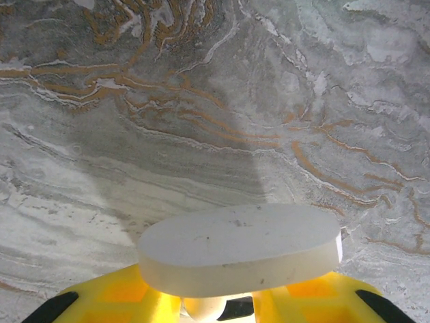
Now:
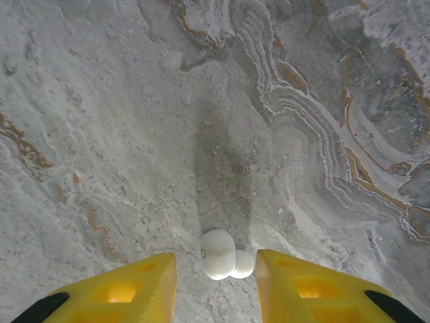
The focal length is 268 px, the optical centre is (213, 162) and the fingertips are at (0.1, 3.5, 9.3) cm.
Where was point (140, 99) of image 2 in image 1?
out of view
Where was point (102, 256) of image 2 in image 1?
out of view
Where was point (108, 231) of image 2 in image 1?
out of view
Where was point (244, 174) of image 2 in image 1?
out of view
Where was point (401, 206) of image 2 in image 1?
[19, 75]
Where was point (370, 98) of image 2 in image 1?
out of view
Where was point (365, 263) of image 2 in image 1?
[41, 166]
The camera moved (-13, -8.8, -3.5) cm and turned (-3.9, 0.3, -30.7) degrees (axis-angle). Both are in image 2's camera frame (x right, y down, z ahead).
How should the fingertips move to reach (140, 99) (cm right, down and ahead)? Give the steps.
Same point in image 1: out of view, so can't triangulate
Estimated depth ≈ 10.3 cm
Right of the camera = (x - centre x) · depth / focal length = (140 - 213) · 10.3 / 268 = -2.8 cm
Down from the camera = (y - centre y) · depth / focal length = (99 - 162) · 10.3 / 268 = -2.4 cm
Offset = (right, down, depth) - fingertips = (-2.8, -2.4, 10.3) - (0.1, 3.5, 9.3) = (-2.9, -5.9, 1.0) cm
Between the fingers? no
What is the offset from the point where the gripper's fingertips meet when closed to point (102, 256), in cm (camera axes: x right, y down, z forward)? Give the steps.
Same point in image 1: out of view, so can't triangulate
Estimated depth ≈ 12.0 cm
Right of the camera = (x - centre x) · depth / focal length = (102 - 213) · 12.0 / 268 = -5.0 cm
Down from the camera = (y - centre y) · depth / focal length = (256 - 162) · 12.0 / 268 = 4.2 cm
Offset = (right, down, depth) - fingertips = (-5.0, 4.2, 12.0) - (0.1, 3.5, 9.3) = (-5.1, 0.7, 2.7) cm
Between the fingers? no
